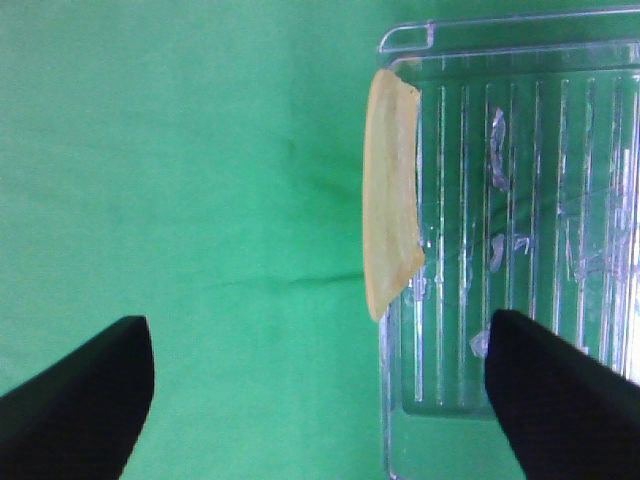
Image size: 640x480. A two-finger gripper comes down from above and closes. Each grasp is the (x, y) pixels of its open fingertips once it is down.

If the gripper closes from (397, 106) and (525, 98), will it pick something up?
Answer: No

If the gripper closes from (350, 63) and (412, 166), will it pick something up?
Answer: No

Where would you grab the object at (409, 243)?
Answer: [[338, 192], [418, 188]]

